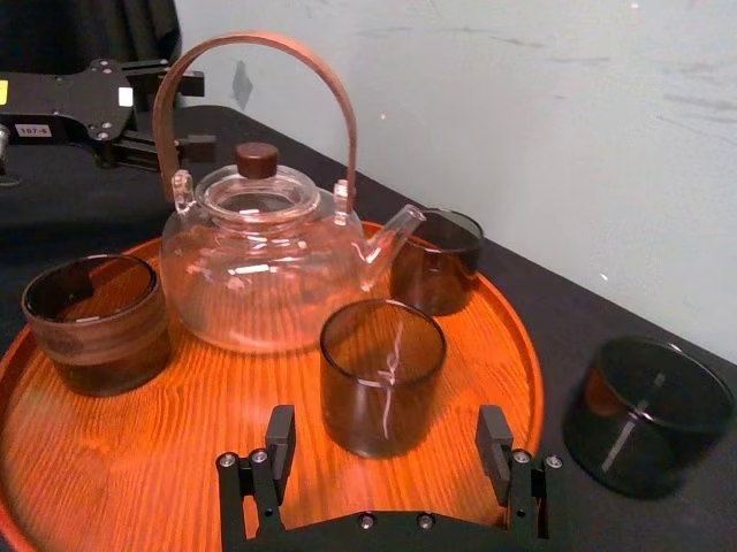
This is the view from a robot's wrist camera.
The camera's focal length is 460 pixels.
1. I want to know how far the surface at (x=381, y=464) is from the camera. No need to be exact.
0.24 m
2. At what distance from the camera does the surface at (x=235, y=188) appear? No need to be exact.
0.29 m
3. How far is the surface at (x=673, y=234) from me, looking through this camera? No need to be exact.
0.35 m
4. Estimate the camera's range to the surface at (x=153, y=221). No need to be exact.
0.47 m
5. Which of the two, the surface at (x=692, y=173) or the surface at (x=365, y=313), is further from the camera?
The surface at (x=692, y=173)
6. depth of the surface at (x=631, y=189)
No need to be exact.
0.36 m
